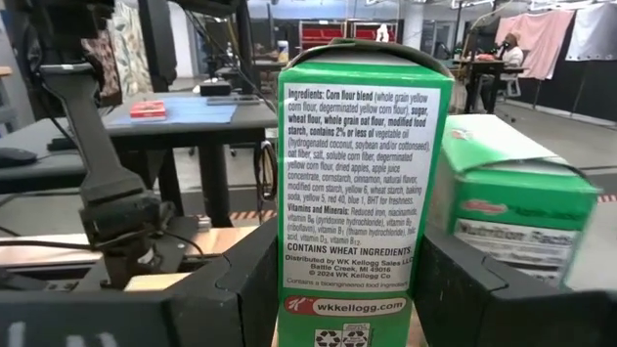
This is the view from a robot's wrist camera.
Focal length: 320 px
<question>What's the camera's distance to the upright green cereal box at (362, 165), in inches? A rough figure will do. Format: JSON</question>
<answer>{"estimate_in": 3}</answer>
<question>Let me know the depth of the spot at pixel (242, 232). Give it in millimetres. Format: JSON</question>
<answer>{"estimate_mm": 592}</answer>
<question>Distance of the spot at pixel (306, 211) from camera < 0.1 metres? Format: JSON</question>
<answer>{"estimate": true}</answer>
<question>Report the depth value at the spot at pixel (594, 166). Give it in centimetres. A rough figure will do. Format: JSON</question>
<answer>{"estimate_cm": 292}</answer>
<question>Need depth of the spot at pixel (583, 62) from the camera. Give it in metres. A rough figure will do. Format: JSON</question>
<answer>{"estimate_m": 4.17}</answer>
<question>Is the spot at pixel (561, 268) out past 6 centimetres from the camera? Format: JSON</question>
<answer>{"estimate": true}</answer>
